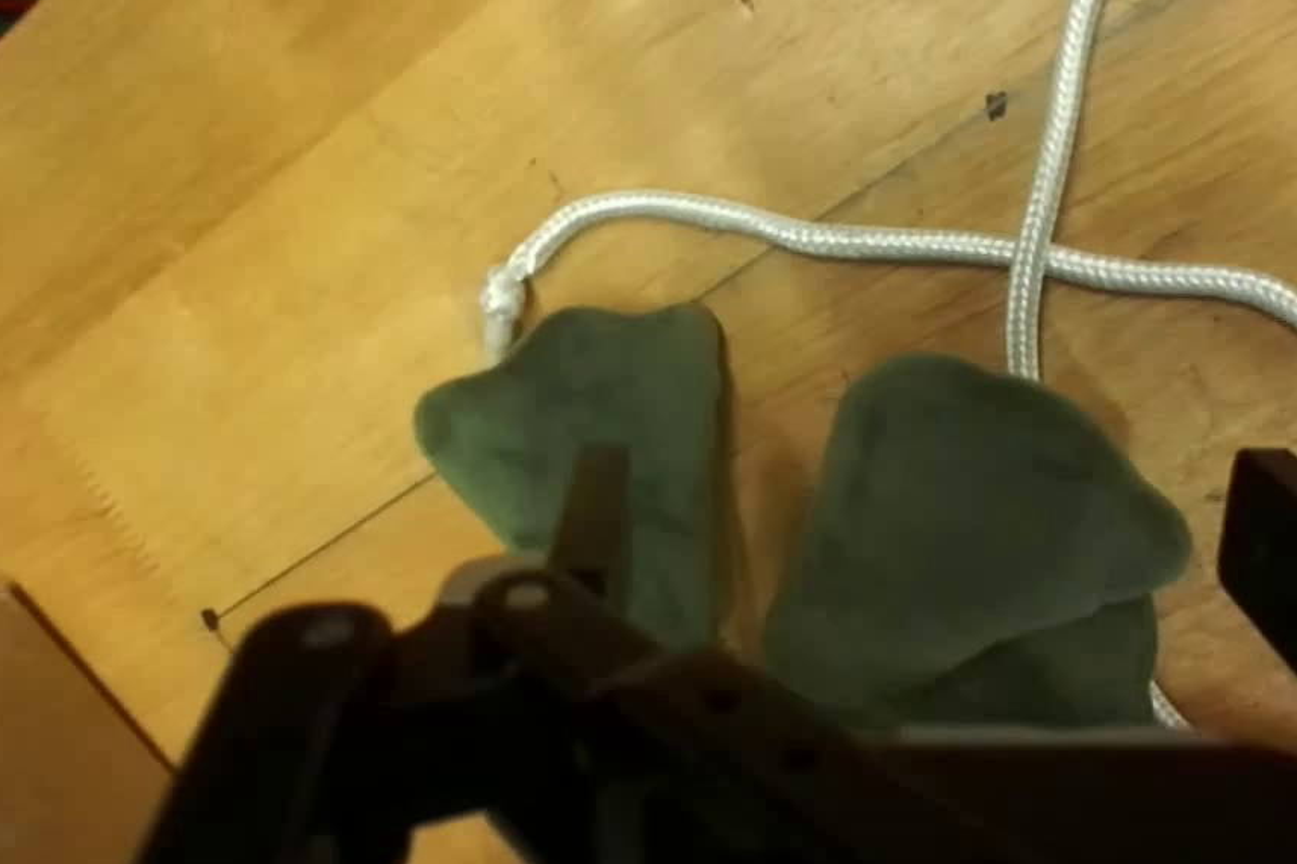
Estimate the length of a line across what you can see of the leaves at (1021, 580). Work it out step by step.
Real size: about 6.8 cm
Opposite edges: (807, 511), (1157, 625)
Size in the image = sqrt((1157 - 807)^2 + (625 - 511)^2) = 368 px
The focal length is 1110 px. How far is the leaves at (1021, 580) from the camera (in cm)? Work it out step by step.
Distance = focal length * real size / size in the image = 1110 * 6.8 / 368 = 20.5 cm
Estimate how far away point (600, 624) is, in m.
0.111
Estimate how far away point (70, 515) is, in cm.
28.9
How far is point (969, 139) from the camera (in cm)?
21.6
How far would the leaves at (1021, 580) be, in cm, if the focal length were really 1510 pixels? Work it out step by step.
Distance = focal length * real size / size in the image = 1510 * 6.8 / 368 = 27.9 cm
